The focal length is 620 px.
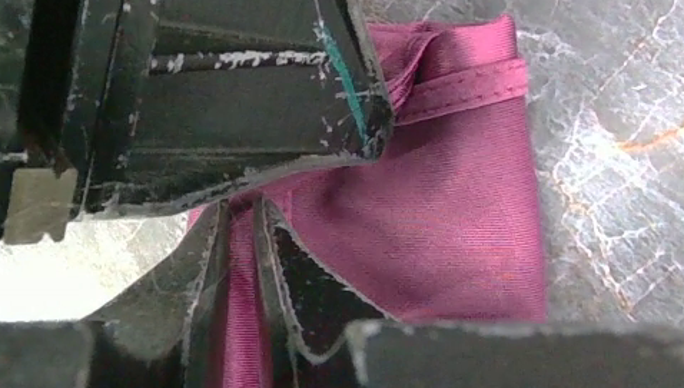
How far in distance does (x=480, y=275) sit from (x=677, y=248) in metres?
0.043

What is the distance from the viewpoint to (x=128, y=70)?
0.237 feet

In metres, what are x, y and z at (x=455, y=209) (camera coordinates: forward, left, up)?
(0.148, -0.025, -0.003)

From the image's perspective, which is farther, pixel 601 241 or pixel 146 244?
pixel 146 244

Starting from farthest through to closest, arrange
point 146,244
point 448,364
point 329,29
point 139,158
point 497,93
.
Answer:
1. point 146,244
2. point 497,93
3. point 329,29
4. point 139,158
5. point 448,364

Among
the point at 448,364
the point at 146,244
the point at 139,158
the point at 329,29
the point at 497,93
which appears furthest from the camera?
the point at 146,244

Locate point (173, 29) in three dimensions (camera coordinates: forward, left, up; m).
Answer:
(0.088, 0.025, 0.024)

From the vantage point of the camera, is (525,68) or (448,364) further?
(525,68)

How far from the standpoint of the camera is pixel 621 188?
0.151 metres

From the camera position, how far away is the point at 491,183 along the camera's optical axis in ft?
0.480

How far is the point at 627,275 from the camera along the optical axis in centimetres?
15.1

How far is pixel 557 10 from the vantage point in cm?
15.4

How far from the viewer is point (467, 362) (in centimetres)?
3.5

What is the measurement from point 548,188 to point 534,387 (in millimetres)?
126

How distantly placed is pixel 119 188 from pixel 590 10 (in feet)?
0.400

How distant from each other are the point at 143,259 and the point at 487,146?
10.2cm

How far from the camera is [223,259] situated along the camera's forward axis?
12.2cm

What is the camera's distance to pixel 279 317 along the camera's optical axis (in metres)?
0.083

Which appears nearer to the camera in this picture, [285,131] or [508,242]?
[285,131]

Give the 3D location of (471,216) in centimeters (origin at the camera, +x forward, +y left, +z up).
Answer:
(14.7, -2.9, -0.5)

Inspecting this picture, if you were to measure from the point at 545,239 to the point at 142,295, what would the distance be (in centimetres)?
10.2

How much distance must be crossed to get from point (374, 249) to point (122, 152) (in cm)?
8.5

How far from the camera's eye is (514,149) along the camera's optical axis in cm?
14.8
